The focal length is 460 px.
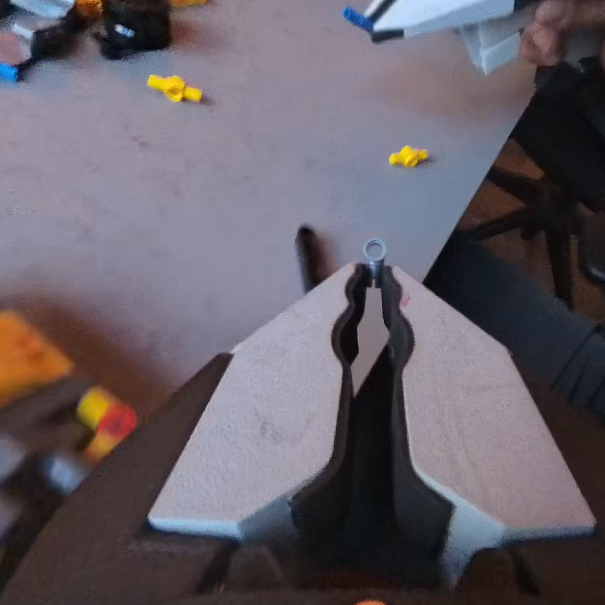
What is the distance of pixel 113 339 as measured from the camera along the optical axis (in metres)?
0.166

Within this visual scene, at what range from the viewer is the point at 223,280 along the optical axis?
0.185 meters

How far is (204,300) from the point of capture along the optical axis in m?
0.179

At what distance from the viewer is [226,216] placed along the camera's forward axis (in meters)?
0.202

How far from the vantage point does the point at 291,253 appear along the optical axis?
198 millimetres

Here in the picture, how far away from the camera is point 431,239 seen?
218mm

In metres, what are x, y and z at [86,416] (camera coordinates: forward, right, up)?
(0.126, -0.053, -0.029)

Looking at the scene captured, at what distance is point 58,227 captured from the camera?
7.26 inches

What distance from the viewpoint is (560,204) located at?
3.152 ft

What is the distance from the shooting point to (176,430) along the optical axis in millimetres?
82

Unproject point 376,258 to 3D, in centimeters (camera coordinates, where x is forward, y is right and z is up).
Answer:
(14.1, 2.4, 1.4)

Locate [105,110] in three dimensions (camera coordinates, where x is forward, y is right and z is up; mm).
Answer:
(219, -83, 83)

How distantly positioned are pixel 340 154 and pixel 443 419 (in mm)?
187
